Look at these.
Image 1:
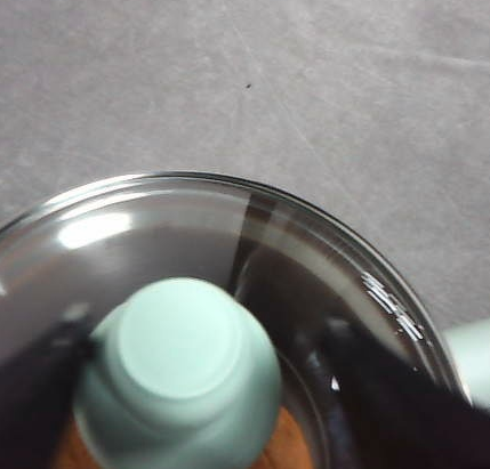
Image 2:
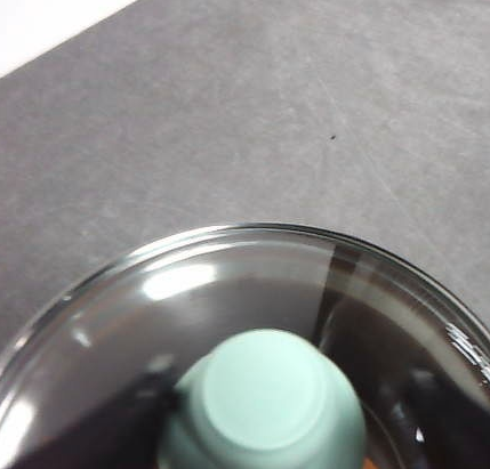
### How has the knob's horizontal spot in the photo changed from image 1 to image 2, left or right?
Right

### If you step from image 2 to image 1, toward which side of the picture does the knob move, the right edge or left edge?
Left edge

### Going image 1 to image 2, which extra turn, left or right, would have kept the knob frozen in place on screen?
Right

